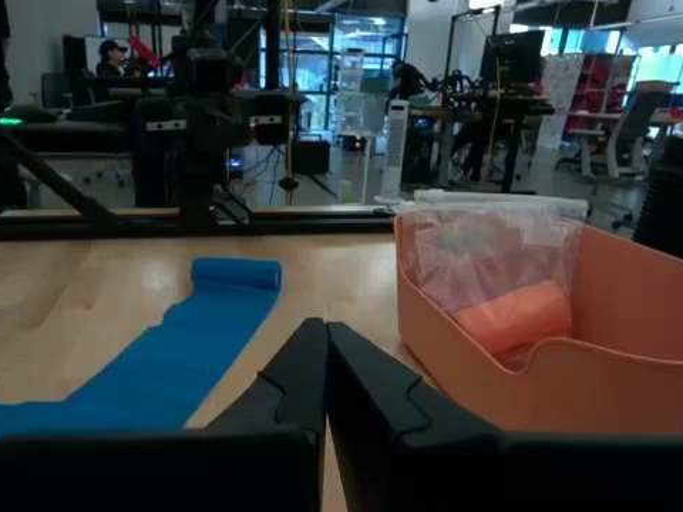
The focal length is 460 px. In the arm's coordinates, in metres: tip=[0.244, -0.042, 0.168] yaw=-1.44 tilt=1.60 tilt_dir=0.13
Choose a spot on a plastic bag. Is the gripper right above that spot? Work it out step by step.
Plastic bag: pixel (484, 233)
Where the gripper would land: below the picture
Offset right in the picture ≈ 0.182 m
Offset up in the picture ≈ 0.316 m
Picture right, in the arm's axes = (cos(yaw), sin(yaw)) = (cos(-1.44), sin(-1.44)) = (0.130, -0.991)
Picture up, in the arm's axes = (-sin(yaw), cos(yaw)) = (0.991, 0.130)
Move = offset right · picture right + offset up · picture up = 0.182 · (0.130, -0.991) + 0.316 · (0.991, 0.130) = (0.337, -0.139) m
Target = tip + move = (0.244, -0.042) + (0.337, -0.139) = (0.581, -0.181) m
Distance to move = √(0.337² + (-0.139)²) = 0.365 m
Lined up (within 0.02 m)? 0.365 ≥ 0.02, so no
